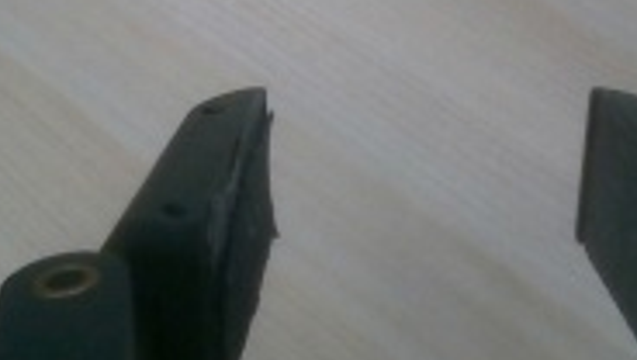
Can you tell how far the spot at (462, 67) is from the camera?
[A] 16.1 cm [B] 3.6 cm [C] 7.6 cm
[A]
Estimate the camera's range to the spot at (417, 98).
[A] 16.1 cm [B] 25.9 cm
[A]
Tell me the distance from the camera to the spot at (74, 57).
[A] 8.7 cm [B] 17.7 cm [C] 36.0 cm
[B]
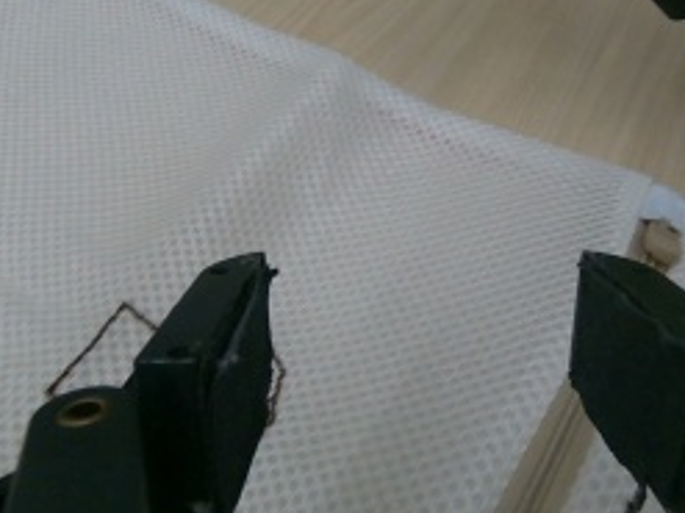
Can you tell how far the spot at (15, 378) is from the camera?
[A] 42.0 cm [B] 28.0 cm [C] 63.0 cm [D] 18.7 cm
[D]
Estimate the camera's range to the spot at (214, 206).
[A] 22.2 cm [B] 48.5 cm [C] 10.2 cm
[A]
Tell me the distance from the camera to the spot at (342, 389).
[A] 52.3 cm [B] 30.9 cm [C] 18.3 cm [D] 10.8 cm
[C]
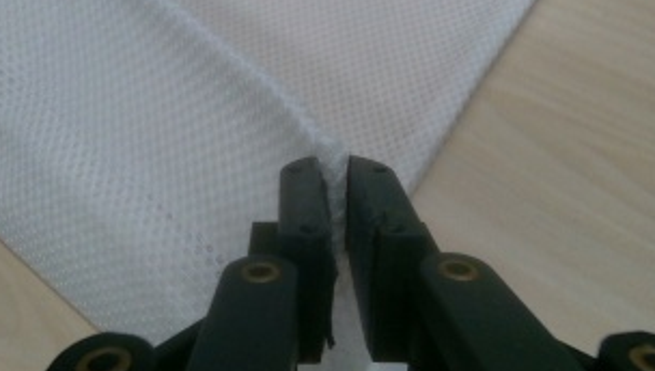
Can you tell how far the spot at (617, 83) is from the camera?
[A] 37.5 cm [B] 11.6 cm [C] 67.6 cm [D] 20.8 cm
[D]
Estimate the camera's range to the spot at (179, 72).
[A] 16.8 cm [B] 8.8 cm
[A]
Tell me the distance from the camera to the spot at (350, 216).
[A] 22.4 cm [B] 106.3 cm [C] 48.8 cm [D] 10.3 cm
[D]
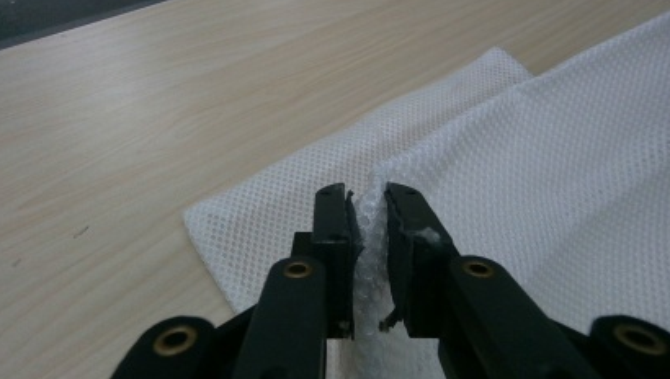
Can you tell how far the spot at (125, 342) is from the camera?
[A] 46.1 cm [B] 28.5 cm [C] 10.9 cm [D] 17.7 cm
[D]
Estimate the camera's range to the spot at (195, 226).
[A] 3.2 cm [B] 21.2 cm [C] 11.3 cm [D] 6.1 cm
[B]
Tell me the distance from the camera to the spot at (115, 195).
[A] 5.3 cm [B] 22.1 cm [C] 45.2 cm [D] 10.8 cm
[B]
